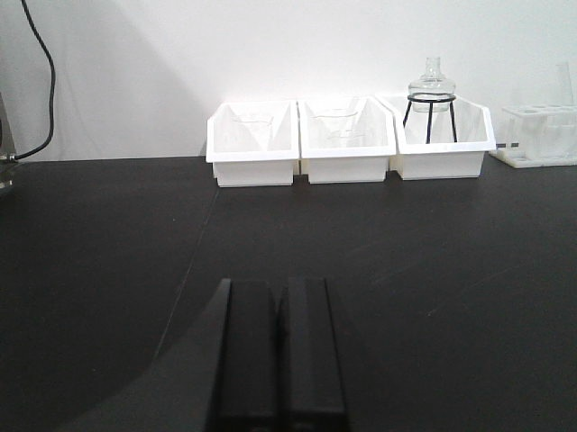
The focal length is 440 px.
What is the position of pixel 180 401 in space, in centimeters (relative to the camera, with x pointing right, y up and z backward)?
(-1.5, -3.2, -6.9)

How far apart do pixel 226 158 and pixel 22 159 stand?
50.6 centimetres

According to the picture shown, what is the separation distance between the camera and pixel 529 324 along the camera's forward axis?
39.1cm

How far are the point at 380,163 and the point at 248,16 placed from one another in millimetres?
380

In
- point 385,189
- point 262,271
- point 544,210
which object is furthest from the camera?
point 385,189

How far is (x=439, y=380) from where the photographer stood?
13.17 inches

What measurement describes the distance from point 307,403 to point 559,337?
38.7 centimetres

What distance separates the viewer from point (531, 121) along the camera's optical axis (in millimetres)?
789

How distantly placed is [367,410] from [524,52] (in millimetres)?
976

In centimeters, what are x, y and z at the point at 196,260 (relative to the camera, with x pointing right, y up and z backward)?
(-9.7, -7.4, -52.2)

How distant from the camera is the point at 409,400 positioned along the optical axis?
0.32m

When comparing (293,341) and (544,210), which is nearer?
(293,341)

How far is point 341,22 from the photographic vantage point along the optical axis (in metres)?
0.85

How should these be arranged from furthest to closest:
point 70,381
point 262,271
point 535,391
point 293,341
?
point 262,271 → point 70,381 → point 535,391 → point 293,341

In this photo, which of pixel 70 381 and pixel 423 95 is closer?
pixel 70 381

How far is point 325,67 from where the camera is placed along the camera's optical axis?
880mm

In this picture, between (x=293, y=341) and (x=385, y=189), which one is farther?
(x=385, y=189)

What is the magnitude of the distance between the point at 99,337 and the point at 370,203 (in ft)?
1.33

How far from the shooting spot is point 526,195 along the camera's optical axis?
25.93 inches

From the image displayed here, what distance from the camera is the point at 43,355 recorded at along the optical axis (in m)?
0.38

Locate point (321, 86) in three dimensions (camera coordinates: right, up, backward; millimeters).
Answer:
(85, 223, -896)

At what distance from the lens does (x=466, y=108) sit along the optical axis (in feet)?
2.61

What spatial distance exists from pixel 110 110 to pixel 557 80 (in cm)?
89.8
